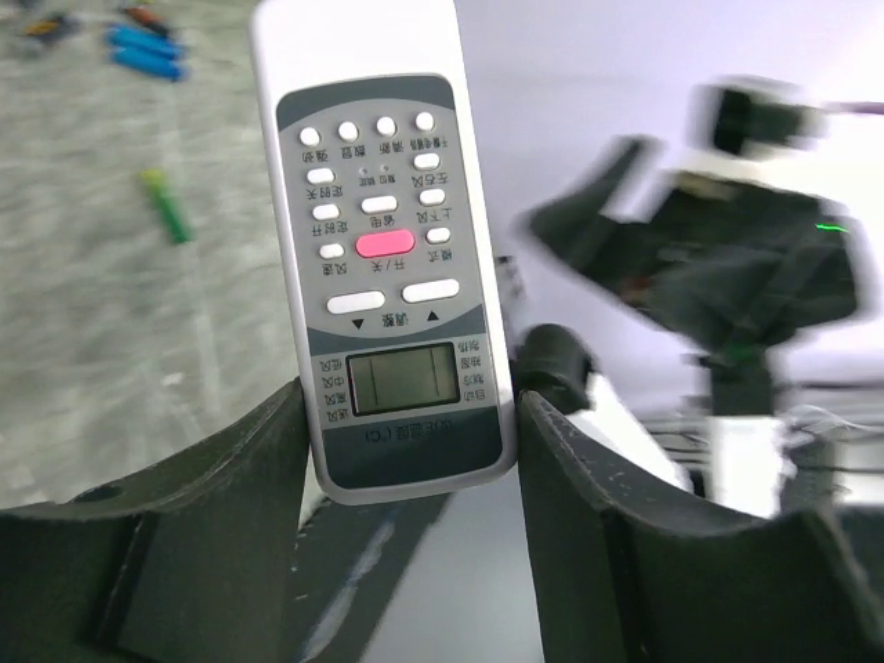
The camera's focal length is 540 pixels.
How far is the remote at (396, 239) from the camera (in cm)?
13.7
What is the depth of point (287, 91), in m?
0.134
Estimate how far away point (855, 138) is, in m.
0.593
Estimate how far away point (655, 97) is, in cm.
63.1
